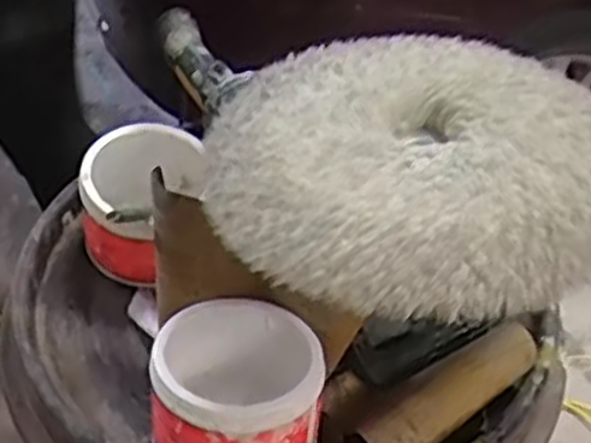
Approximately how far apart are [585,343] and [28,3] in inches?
46.43

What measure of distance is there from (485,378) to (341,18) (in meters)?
1.043

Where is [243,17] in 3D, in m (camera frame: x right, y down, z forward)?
(-0.077, -0.301, 1.307)

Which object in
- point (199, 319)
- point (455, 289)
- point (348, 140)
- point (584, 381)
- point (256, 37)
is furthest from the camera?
point (584, 381)

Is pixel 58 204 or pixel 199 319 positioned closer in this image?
pixel 199 319

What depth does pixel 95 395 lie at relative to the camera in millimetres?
589

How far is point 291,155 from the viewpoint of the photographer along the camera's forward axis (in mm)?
489

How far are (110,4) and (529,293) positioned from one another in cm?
137.6

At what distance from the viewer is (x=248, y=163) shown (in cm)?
49.6

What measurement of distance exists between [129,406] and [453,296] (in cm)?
26.0

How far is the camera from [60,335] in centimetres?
62.3

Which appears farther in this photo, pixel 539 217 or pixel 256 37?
pixel 256 37

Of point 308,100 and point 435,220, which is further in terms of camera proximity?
point 308,100

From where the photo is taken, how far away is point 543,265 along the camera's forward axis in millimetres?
438

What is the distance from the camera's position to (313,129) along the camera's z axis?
499 millimetres

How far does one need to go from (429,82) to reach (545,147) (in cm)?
8.5

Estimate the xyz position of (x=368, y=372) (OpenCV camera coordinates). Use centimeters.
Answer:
(5.0, 10.3, 59.7)

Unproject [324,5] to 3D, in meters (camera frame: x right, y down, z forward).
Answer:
(0.050, -0.374, 1.538)

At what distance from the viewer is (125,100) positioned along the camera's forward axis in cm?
211.3

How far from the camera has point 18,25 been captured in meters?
1.195

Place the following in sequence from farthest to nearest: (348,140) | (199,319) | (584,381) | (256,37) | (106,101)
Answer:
1. (106,101)
2. (584,381)
3. (256,37)
4. (199,319)
5. (348,140)

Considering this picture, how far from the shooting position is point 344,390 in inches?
23.98

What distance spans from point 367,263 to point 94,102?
1.871m
